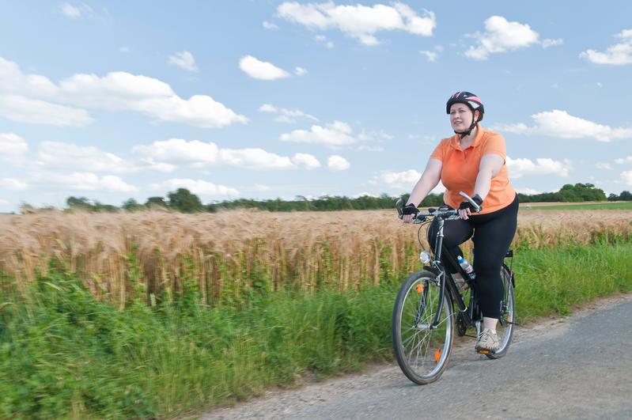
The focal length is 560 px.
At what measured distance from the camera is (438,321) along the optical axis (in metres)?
4.82

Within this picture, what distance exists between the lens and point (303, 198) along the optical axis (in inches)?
348

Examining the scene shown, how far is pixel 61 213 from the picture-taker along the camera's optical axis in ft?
20.6

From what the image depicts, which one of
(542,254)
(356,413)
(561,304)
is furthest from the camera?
(542,254)

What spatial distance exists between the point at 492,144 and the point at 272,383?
2.76 meters

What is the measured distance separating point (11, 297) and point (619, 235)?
53.3ft

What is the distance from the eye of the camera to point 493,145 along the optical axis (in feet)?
15.9

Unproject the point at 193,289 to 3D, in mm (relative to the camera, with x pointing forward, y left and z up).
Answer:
(6250, 1376, -888)

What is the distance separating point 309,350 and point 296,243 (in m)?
2.48

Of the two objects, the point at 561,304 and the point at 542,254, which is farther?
the point at 542,254

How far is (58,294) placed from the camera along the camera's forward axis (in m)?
5.24

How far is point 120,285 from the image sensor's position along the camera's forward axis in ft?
19.2

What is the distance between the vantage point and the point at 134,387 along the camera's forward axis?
402cm

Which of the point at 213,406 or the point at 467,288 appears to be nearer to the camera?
the point at 213,406

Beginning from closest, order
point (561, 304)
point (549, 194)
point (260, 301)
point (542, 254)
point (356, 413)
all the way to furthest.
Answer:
point (356, 413)
point (260, 301)
point (561, 304)
point (542, 254)
point (549, 194)

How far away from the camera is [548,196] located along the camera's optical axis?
46.9m

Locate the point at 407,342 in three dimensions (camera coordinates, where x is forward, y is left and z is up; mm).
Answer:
(4672, -770, -1108)

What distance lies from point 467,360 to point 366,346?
97 centimetres

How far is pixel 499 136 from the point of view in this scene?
4969 millimetres

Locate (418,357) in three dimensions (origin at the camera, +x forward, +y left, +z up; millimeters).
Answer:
(4883, -901, -1297)

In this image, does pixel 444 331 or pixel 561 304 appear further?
pixel 561 304

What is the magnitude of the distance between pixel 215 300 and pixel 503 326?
3226mm

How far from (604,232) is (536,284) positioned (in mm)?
9617
